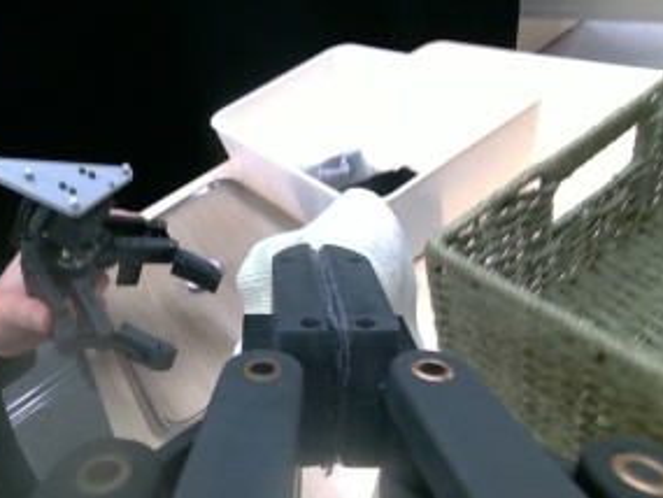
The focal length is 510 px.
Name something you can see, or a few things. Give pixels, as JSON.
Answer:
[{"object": "sock", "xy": [336, 236]}]

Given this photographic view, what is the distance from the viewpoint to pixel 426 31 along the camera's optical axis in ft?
5.25

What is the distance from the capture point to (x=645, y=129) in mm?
322

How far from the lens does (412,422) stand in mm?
66

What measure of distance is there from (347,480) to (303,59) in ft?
4.56

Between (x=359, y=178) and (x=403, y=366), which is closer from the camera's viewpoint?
(x=403, y=366)

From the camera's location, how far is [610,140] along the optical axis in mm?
303

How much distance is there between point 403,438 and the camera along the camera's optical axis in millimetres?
76

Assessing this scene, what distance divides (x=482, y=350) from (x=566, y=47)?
2051mm

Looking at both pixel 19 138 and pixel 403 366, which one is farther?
pixel 19 138

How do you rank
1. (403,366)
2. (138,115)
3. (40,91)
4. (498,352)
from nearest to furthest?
1. (403,366)
2. (498,352)
3. (40,91)
4. (138,115)

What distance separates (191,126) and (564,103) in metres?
1.06

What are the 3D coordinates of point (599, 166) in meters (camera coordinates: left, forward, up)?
(-0.219, 0.446, 0.068)

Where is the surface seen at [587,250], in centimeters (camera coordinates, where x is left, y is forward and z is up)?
(-16.5, 35.0, -0.1)

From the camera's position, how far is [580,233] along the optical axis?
33.3 centimetres

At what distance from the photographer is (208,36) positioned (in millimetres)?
1291

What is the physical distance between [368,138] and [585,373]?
407 mm

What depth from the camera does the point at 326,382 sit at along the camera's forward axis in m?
0.08
